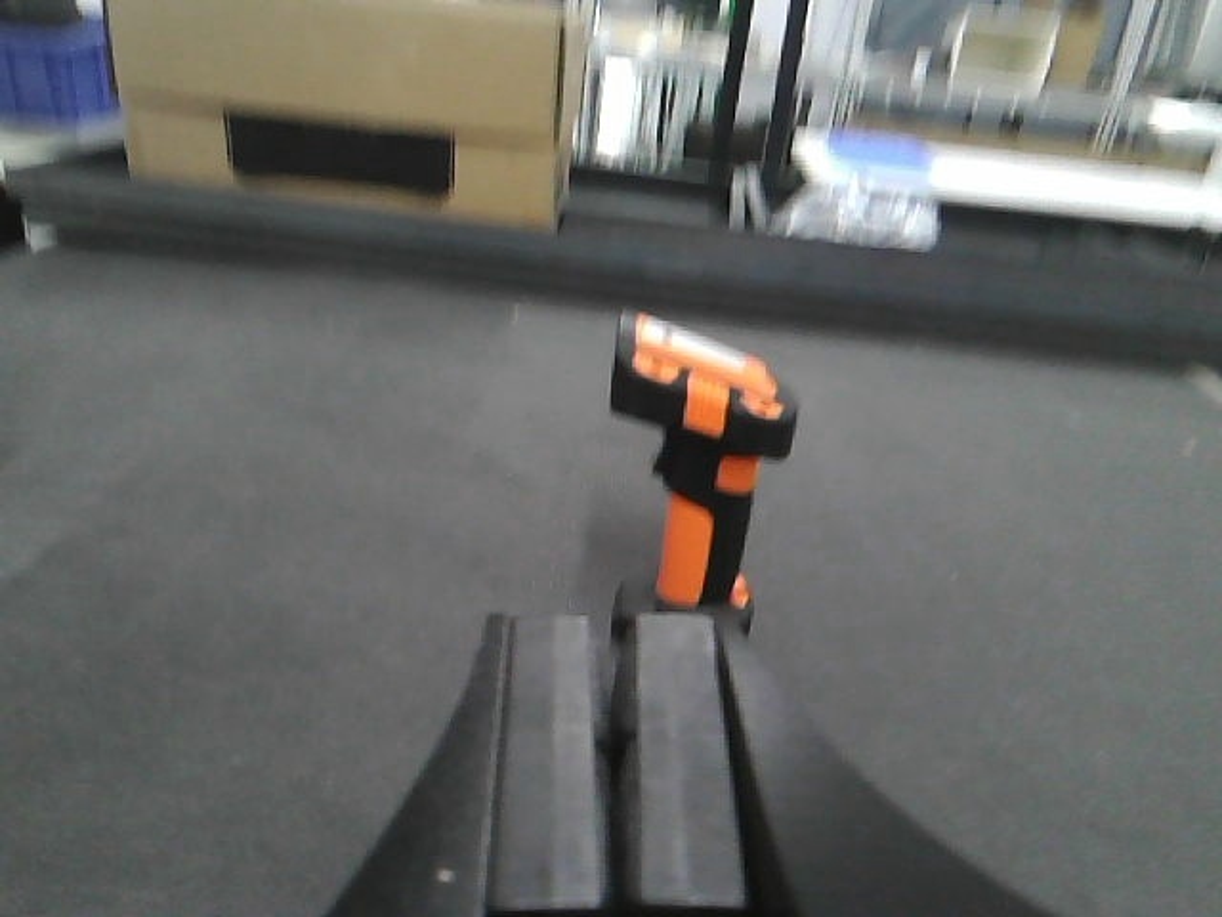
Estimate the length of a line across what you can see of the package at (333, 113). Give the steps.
Actual size ≈ 48.8 cm
Edge pixels: (126, 113), (575, 113)
Apparent size = 575 - 126 = 449 px
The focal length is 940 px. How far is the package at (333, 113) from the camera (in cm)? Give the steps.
Depth = focal length × actual size / apparent size = 940 × 48.8 / 449 = 102.2 cm
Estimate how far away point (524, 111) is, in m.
1.015
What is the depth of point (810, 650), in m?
0.546
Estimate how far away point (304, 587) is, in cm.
55.2
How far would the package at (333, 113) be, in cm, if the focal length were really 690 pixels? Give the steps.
Depth = focal length × actual size / apparent size = 690 × 48.8 / 449 = 75.0 cm
